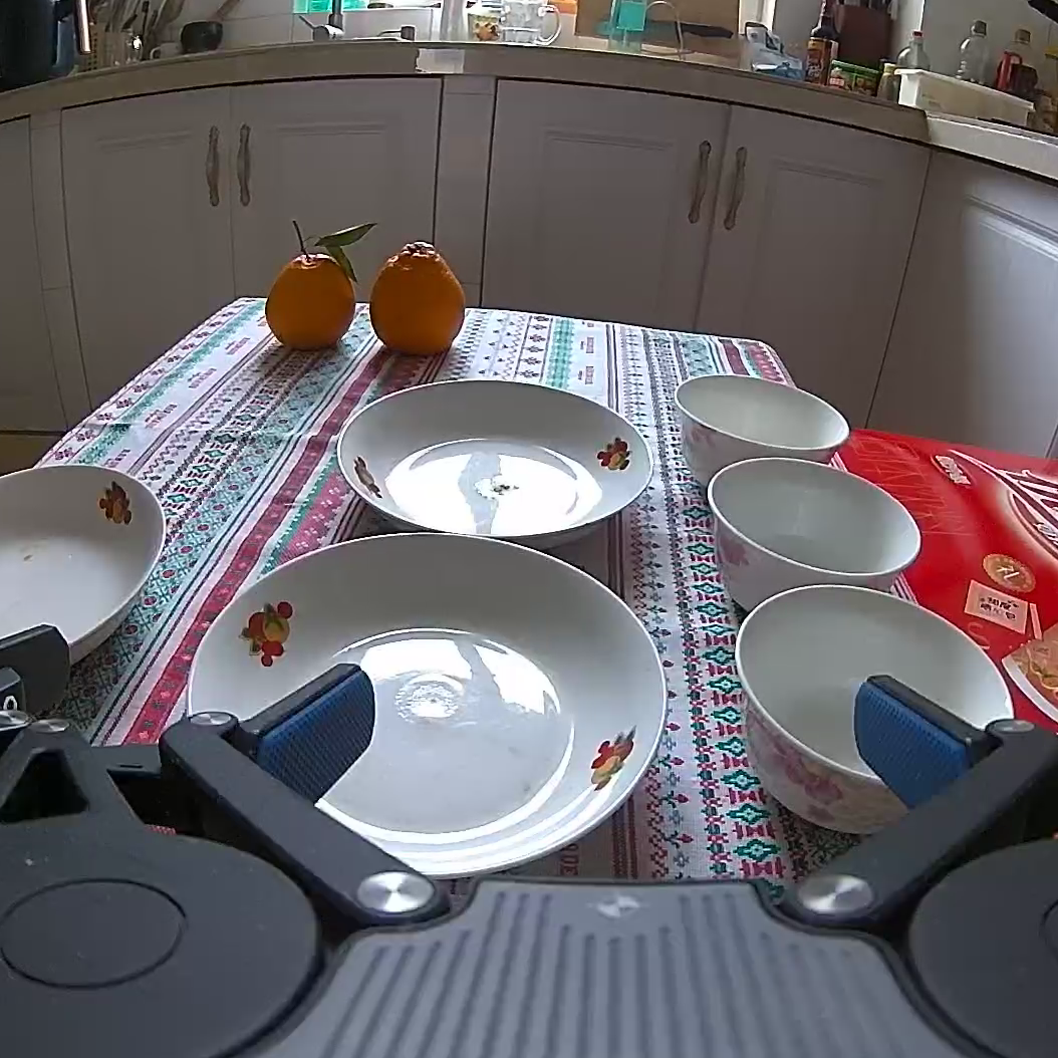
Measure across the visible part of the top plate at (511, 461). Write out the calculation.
Physical span ~ 18.0 cm
Edge pixels: (340, 436), (647, 482)
Apparent span = sqrt((647 - 340)**2 + (482 - 436)**2) = 310 px
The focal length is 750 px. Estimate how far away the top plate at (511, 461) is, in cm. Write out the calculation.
Depth = focal length * physical span / apparent span = 750 * 18.0 / 310 = 43.5 cm
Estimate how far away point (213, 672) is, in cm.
25.0
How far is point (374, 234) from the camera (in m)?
1.158
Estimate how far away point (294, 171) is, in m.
1.079
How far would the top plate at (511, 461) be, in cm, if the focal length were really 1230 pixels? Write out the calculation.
Depth = focal length * physical span / apparent span = 1230 * 18.0 / 310 = 71.4 cm
